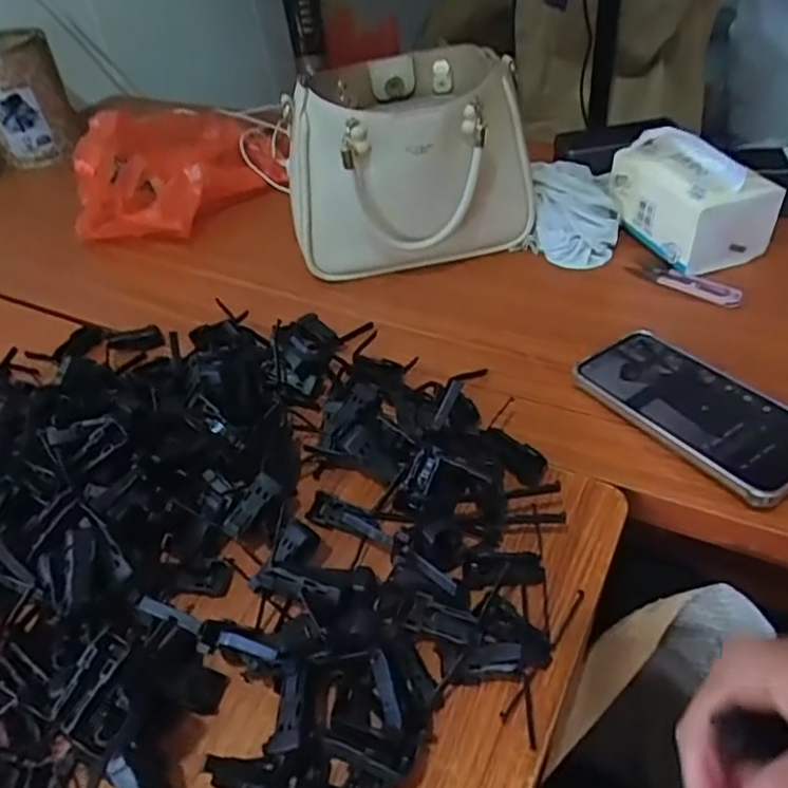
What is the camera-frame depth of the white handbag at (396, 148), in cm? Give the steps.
Edge pixels: (288, 162), (529, 162)
Actual span across the line of sight ≈ 23.5 cm
Span in pixels = 529 − 288 = 241 px
Focal length ≈ 660 px
Distance from the camera = focal length × actual span / span in pixels = 660 × 23.5 / 241 = 64.4 cm
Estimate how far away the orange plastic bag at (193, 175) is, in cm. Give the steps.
Edge pixels: (75, 179), (287, 173)
Actual span across the line of sight ≈ 25.8 cm
Span in pixels = √((287 − 75)² + (179 − 173)²) = 212 px
Distance from the camera = focal length × actual span / span in pixels = 660 × 25.8 / 212 = 80.3 cm
